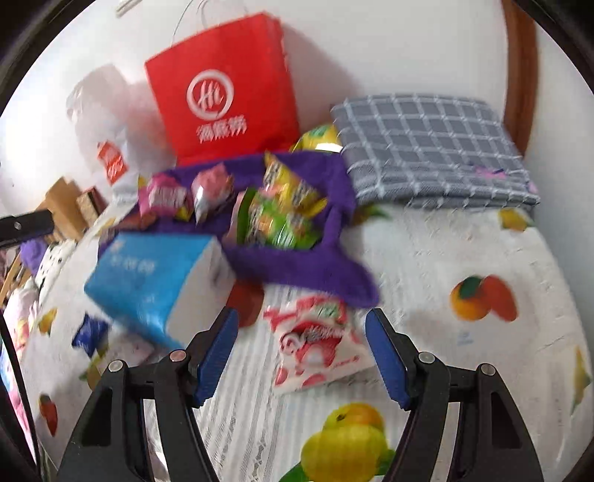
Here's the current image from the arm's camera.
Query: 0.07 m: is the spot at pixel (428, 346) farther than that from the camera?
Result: yes
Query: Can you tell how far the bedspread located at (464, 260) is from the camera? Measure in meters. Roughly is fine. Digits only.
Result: 0.19
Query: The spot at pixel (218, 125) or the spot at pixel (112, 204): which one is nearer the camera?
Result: spot at pixel (218, 125)
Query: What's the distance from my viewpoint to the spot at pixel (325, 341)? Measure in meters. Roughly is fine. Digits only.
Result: 0.14
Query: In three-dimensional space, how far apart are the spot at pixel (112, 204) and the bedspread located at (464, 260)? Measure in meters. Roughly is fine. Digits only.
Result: 0.71
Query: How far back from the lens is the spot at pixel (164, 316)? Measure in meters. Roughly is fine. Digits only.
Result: 0.13
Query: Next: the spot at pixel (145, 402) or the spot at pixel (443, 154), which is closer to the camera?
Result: spot at pixel (145, 402)
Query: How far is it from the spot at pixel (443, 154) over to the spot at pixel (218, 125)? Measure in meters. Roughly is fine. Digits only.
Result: 0.35
